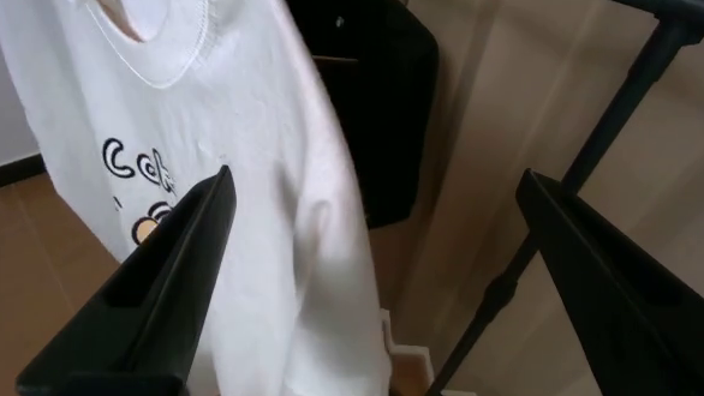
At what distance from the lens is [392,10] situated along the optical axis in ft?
1.974

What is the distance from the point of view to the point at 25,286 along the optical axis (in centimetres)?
126.1

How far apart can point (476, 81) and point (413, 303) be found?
73.4 cm

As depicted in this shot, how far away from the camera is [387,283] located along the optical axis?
1.217m

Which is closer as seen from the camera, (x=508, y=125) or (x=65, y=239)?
(x=508, y=125)

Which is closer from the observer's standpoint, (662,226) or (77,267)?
(662,226)

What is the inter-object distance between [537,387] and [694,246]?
54.2 cm

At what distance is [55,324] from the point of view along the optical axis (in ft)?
3.883

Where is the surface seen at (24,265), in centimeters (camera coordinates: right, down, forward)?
(-113.6, 23.6, 131.2)

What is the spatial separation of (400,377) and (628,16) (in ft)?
3.553

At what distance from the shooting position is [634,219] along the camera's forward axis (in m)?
0.597

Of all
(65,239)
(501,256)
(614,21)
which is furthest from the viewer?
(65,239)

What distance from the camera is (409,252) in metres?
1.089

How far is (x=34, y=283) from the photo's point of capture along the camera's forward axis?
4.172ft

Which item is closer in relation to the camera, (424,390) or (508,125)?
(508,125)

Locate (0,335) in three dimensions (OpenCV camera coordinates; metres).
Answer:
(-1.063, 0.416, 1.140)

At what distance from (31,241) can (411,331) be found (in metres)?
1.400

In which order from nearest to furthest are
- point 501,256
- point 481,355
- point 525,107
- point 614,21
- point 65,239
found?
point 614,21 → point 525,107 → point 501,256 → point 481,355 → point 65,239

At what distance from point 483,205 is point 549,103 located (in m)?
0.262

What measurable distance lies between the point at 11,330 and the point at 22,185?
0.687 m

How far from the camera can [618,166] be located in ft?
1.898

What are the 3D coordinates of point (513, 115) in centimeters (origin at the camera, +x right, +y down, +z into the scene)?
(28.0, -14.2, 67.0)

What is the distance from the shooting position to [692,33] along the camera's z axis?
0.931 feet
